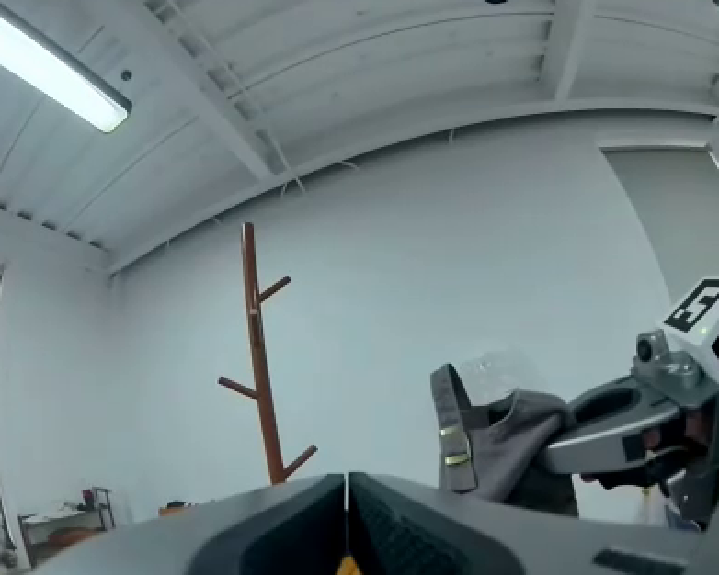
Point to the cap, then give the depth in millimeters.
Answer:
(499, 443), 165 millimeters

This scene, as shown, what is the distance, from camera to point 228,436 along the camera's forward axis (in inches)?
59.20

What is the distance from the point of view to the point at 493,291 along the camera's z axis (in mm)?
1411

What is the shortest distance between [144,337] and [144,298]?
1.197 feet

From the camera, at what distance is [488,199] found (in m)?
1.593

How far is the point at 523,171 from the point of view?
1599 millimetres

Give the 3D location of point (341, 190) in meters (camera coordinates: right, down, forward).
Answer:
(-0.119, -0.660, 1.867)

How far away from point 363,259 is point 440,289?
480 mm

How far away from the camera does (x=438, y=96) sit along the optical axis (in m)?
1.644

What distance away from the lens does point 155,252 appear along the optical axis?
2.229 meters

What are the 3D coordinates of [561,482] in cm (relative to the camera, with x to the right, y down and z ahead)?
(15.3, 13.5, 14.7)

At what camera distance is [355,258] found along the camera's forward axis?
1.676m

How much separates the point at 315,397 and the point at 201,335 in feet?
3.298

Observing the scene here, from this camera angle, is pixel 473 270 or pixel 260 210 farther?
pixel 260 210

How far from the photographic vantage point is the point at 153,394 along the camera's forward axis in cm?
175.5

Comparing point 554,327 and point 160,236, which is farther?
point 160,236

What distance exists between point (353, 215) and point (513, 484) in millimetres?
1737

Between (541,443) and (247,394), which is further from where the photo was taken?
(247,394)

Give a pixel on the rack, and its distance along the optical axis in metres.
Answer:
(260, 360), 0.545 metres
